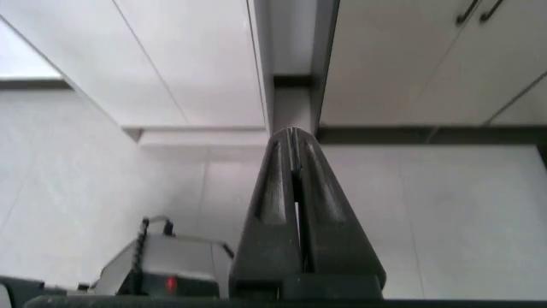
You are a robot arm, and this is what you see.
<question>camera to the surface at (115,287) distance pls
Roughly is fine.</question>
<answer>Approximately 950mm.</answer>
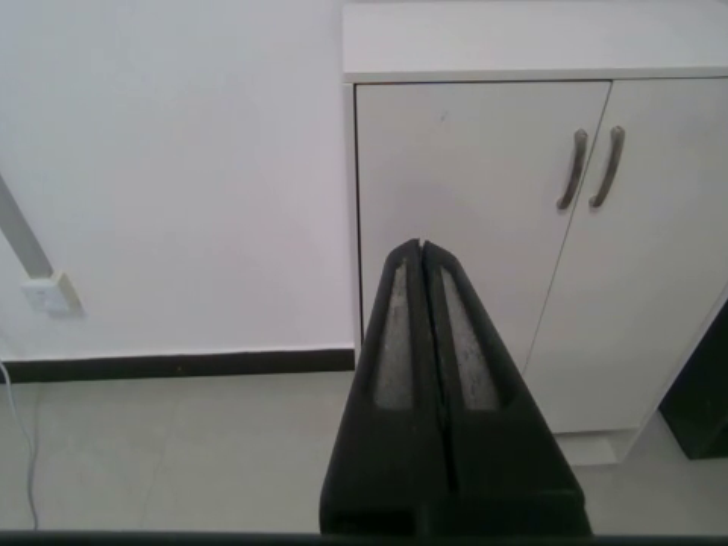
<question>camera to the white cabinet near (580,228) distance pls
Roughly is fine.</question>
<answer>Approximately 582mm.</answer>
